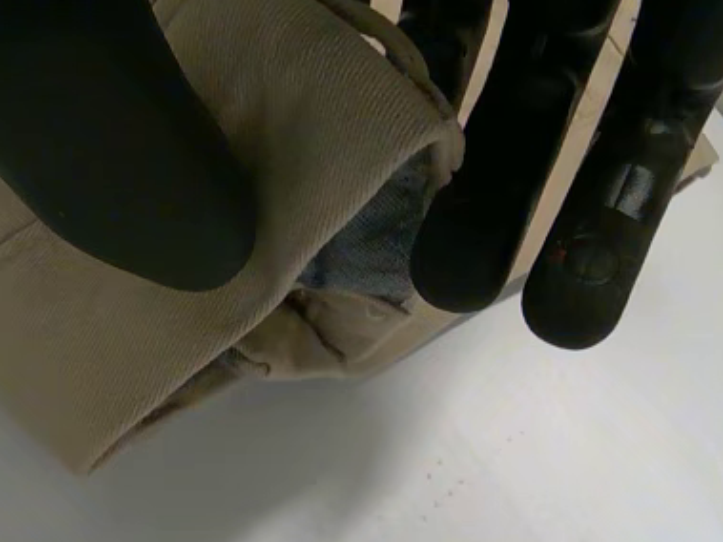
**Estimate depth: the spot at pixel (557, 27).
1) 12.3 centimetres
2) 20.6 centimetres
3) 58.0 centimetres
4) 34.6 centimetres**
1)

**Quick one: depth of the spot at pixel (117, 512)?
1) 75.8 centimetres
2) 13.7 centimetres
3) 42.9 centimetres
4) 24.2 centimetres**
2)

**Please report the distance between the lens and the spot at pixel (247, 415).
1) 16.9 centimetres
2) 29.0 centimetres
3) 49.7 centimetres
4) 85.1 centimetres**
1)

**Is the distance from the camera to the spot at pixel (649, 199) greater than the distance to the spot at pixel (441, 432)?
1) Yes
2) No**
2)

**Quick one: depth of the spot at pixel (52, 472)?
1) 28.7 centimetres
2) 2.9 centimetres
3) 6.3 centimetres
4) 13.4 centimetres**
4)

